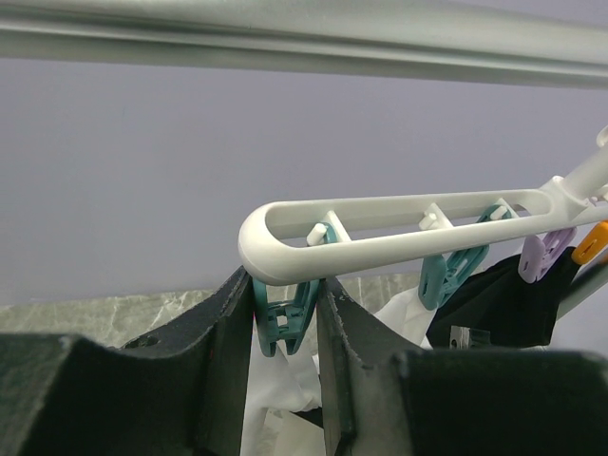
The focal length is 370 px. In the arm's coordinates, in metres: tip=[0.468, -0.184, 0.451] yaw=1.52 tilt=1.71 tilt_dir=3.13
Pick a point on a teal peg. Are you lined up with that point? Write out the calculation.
Teal peg: pixel (286, 322)
Where the gripper would land if it went straight down: (287, 274)
Error right in the picture ≈ 0.001 m
Error up in the picture ≈ -0.019 m
Picture right, in the arm's axes = (cos(yaw), sin(yaw)) = (cos(1.52), sin(1.52)) = (0.051, 0.999)
Picture up, in the arm's axes = (-sin(yaw), cos(yaw)) = (-0.999, 0.051)
Move = error right × picture right + error up × picture up = 0.001 × (0.051, 0.999) + (-0.019) × (-0.999, 0.051) = (0.019, 0.000) m
Target = tip + move = (0.468, -0.184) + (0.019, 0.000) = (0.487, -0.184) m
Distance to move = √(0.019² + 0.000²) = 0.019 m
Lined up (within 0.02 m)? 0.019 < 0.02, so yes
